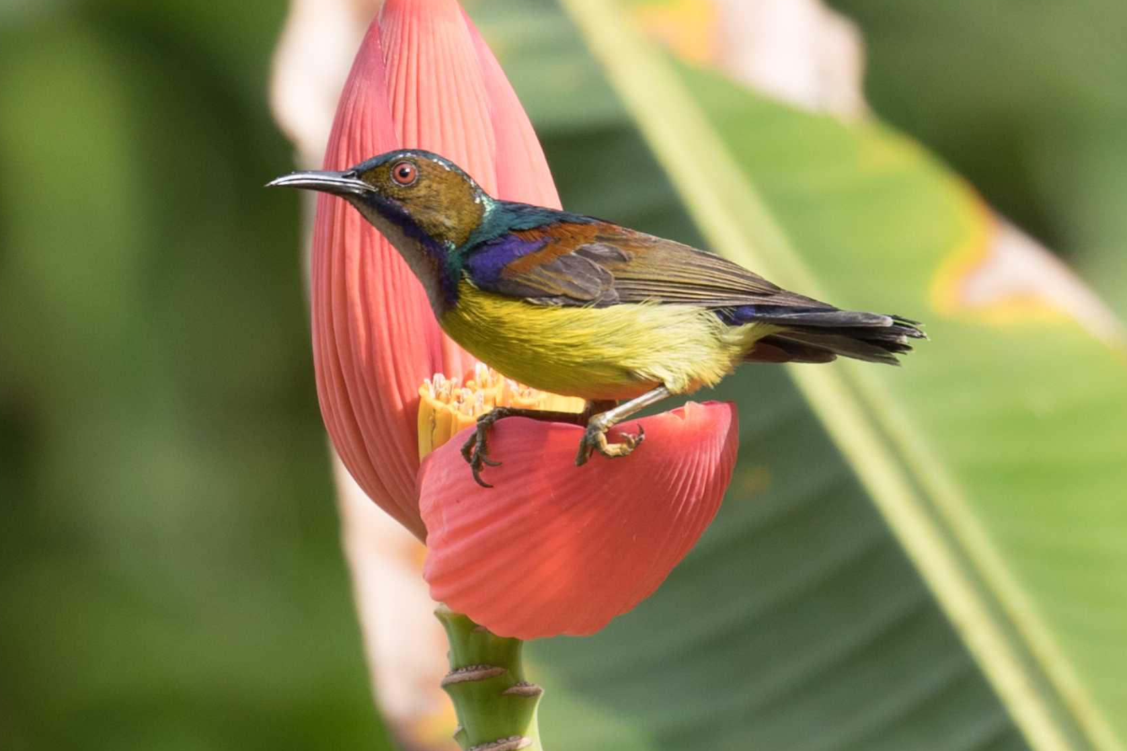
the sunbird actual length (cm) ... 11.9
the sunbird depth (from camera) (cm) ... 42.7
